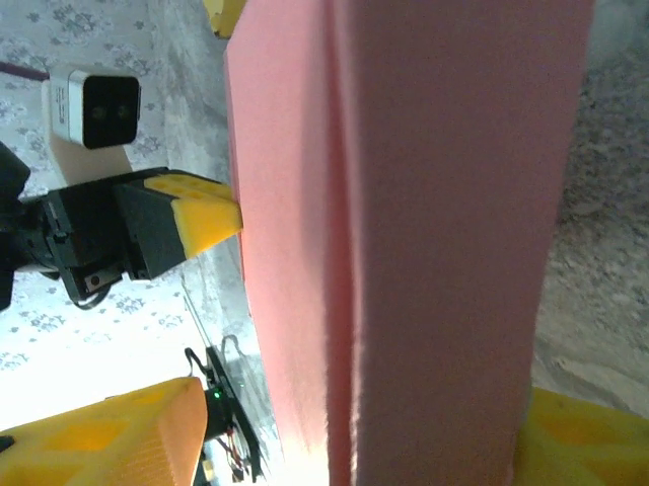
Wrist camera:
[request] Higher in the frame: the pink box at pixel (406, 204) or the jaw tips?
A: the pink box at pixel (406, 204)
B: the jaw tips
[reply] A
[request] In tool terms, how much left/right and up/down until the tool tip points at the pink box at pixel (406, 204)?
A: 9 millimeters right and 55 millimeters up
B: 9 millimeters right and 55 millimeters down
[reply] A
